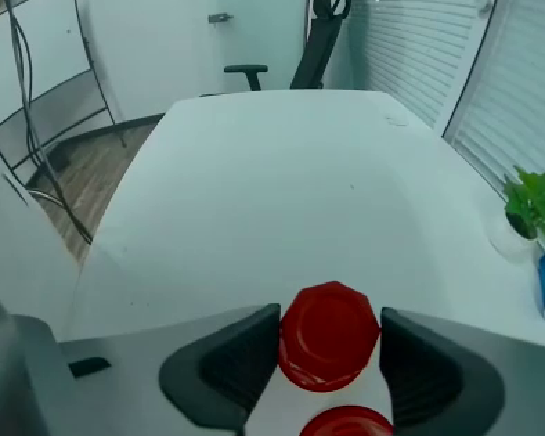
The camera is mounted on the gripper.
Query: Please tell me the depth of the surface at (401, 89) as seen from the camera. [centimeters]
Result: about 45 centimeters
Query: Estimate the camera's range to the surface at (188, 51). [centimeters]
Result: about 173 centimeters
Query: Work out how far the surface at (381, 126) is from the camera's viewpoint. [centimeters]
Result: about 36 centimeters
